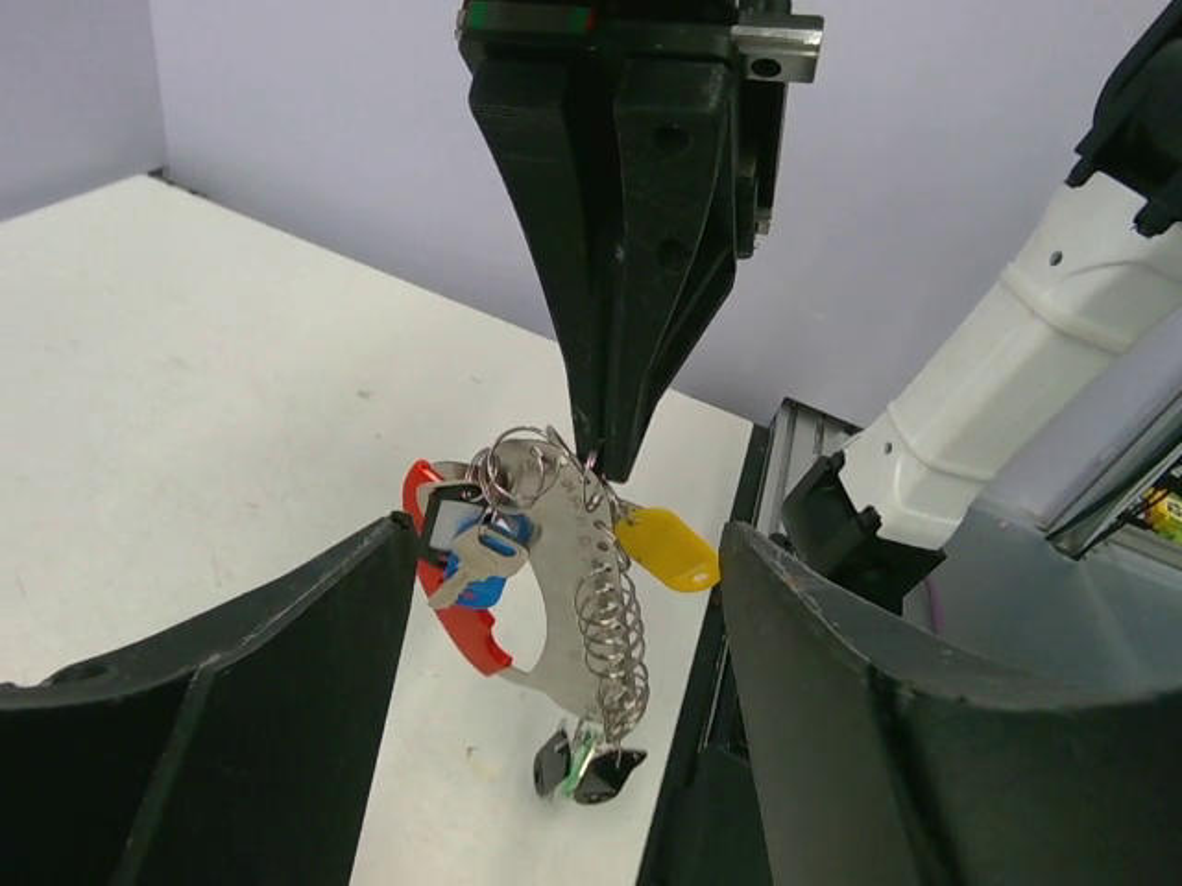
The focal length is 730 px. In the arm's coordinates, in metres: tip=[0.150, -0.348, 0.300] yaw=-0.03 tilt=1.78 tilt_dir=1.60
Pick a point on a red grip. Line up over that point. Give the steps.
Red grip: pixel (470, 626)
Where the gripper would land: below the picture
Error right in the picture ≈ -0.008 m
Error up in the picture ≈ 0.087 m
Picture right, in the arm's axes = (cos(yaw), sin(yaw)) = (cos(-0.03), sin(-0.03)) = (1.000, -0.030)
Picture up, in the arm's axes = (-sin(yaw), cos(yaw)) = (0.030, 1.000)
Move = error right · picture right + error up · picture up = -0.008 · (1.000, -0.030) + 0.087 · (0.030, 1.000) = (-0.005, 0.087) m
New position = tip + move = (0.150, -0.348) + (-0.005, 0.087) = (0.145, -0.261) m
Distance to move = √((-0.005)² + 0.087²) = 0.087 m
Lined up to begin with (within 0.02 m)? 0.087 ≥ 0.02, so no
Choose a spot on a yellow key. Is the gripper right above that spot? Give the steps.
Yellow key: pixel (654, 536)
Where the gripper would land: below the picture
Error right in the picture ≈ 0.042 m
Error up in the picture ≈ 0.064 m
Picture right, in the arm's axes = (cos(yaw), sin(yaw)) = (cos(-0.03), sin(-0.03)) = (1.000, -0.030)
Picture up, in the arm's axes = (-sin(yaw), cos(yaw)) = (0.030, 1.000)
Move = error right · picture right + error up · picture up = 0.042 · (1.000, -0.030) + 0.064 · (0.030, 1.000) = (0.044, 0.063) m
New position = tip + move = (0.150, -0.348) + (0.044, 0.063) = (0.194, -0.285) m
Distance to move = √(0.044² + 0.063²) = 0.077 m
Lined up (within 0.02 m)? 0.077 ≥ 0.02, so no
